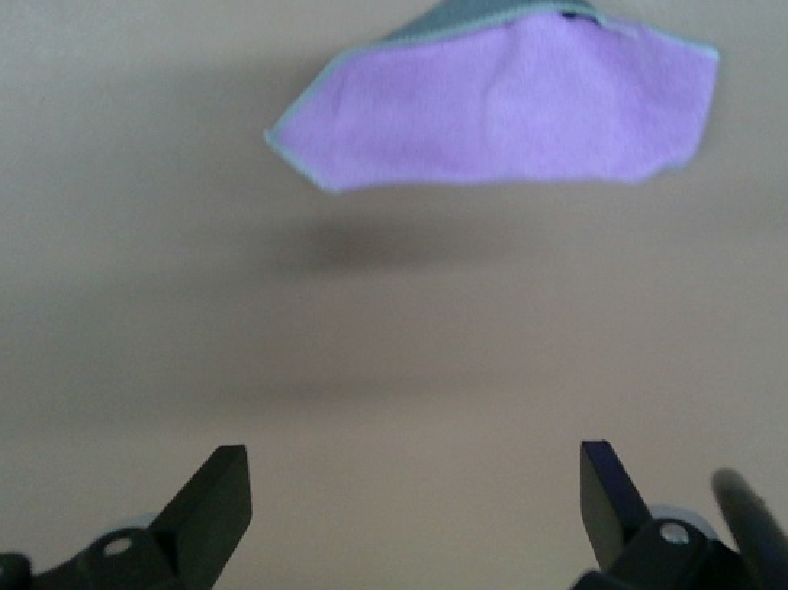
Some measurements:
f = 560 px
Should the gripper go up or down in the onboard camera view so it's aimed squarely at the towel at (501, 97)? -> Head up to aim at the towel at (501, 97).
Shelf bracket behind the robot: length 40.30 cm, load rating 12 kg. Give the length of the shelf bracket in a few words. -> 40.30 cm
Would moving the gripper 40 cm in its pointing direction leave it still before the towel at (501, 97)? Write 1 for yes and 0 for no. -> 0
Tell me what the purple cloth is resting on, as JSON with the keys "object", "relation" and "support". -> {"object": "purple cloth", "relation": "on", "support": "plain beige-grey surface"}
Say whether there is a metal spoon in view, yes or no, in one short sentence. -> No, there is no metal spoon in view.
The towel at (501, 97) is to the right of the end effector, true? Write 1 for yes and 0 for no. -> 1
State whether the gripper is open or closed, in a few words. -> The gripper is open.
